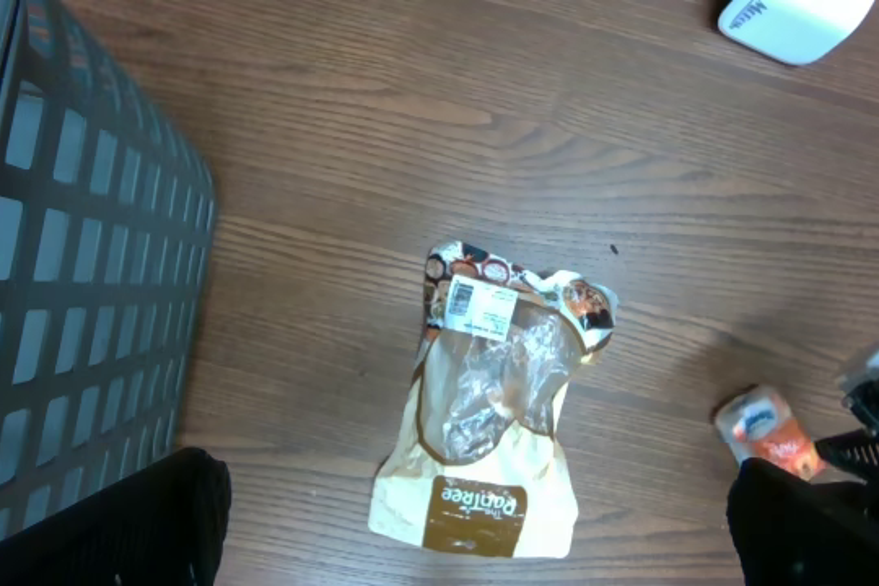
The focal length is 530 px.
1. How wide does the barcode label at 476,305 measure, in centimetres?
around 4.8cm
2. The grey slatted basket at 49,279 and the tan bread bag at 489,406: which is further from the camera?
the tan bread bag
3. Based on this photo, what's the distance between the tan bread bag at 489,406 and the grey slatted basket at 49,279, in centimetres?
around 25.9cm
